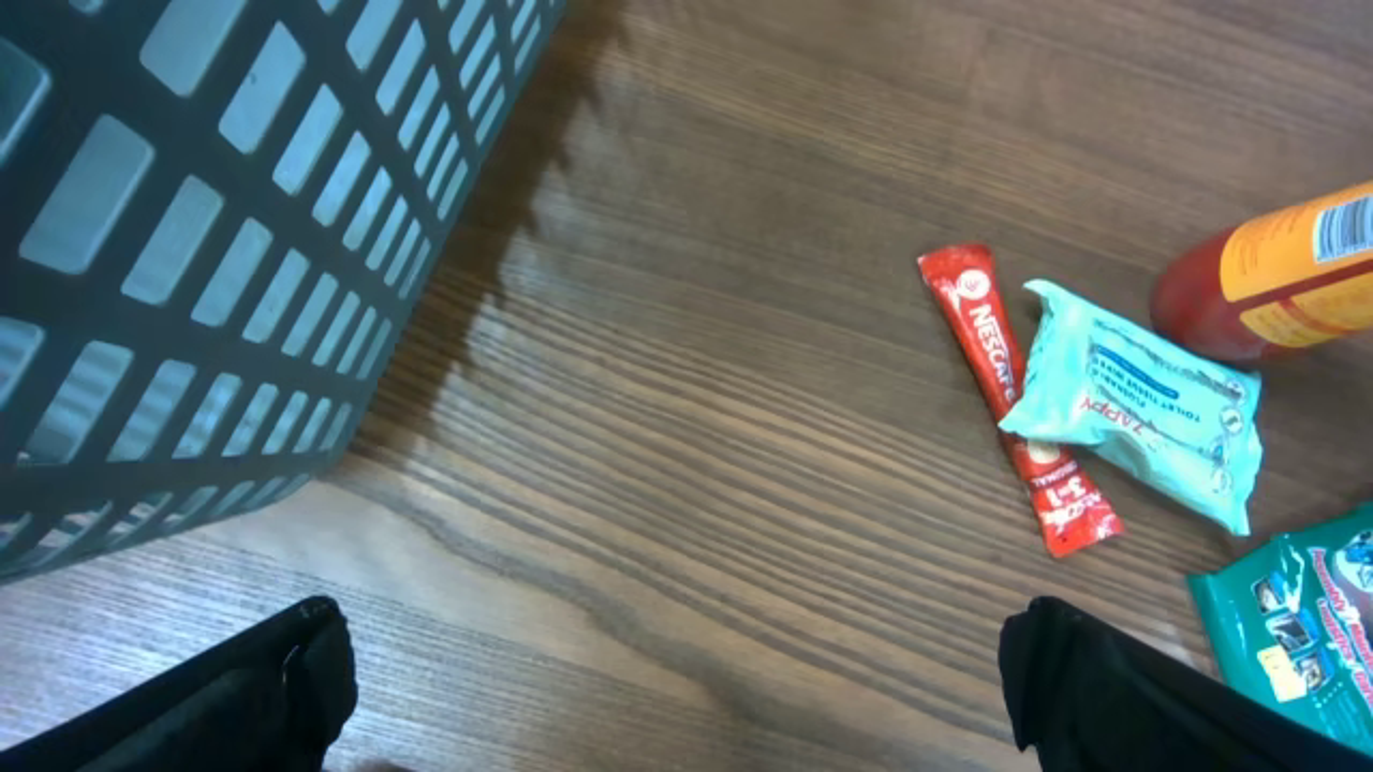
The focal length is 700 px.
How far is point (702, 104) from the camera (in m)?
0.35
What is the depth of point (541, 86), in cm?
34.6
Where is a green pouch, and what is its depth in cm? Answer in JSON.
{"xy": [1283, 607], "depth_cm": 31.2}
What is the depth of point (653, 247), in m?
0.34
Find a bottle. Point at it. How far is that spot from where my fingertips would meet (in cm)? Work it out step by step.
Where the fingertips would meet: pixel (683, 634), depth ≈ 9.5 cm
Bottle: pixel (1266, 292), depth ≈ 28.4 cm
Ahead = object depth - fingertip depth = 28.4 - 9.5 = 18.9 cm
Right of the fingertips ≈ 23.8 cm
Down from the fingertips ≈ -7.3 cm
Distance = √(ahead² + right² + down²) = √(18.9² + 23.8² + (-7.3)²) = 31.3 cm
